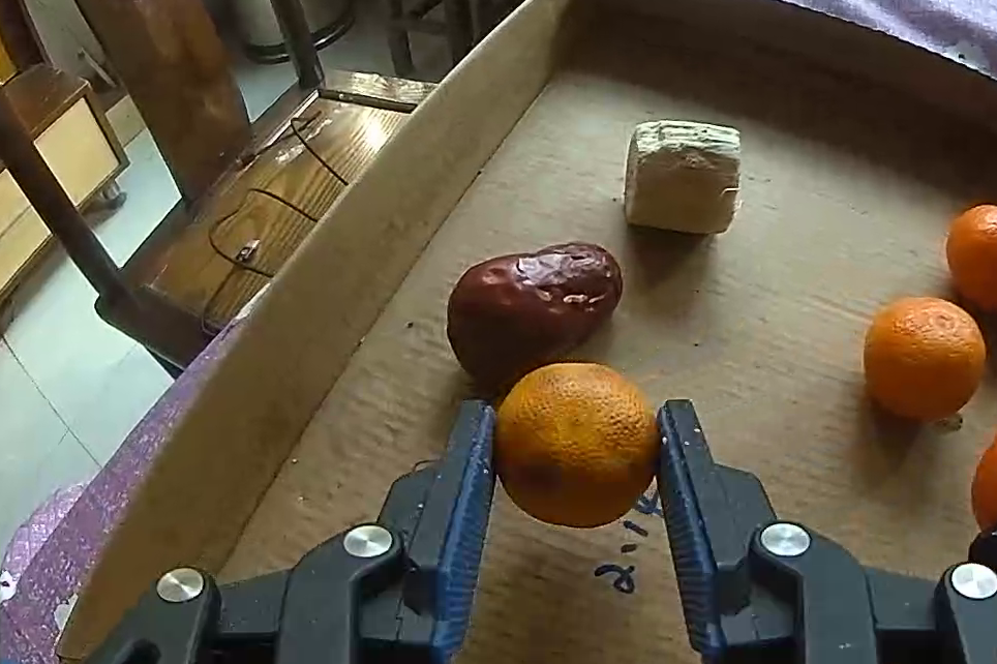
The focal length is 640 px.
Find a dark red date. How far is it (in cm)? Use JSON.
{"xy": [533, 306], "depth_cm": 14.7}
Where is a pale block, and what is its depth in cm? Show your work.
Pixel: (683, 177)
Edge pixels: (625, 172), (740, 182)
Size in the image = √((740 − 625)² + (182 − 172)²) = 115 px
Physical size ≈ 3.3 cm
Depth = focal length × physical size ÷ size in the image = 640 × 3.3 ÷ 115 = 18.4 cm
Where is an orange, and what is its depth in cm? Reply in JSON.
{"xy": [576, 443], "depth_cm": 10.9}
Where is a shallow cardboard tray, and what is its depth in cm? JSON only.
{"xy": [785, 59], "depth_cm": 24.7}
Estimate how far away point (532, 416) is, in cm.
11.3
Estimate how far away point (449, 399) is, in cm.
16.1
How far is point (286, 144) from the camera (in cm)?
64.4
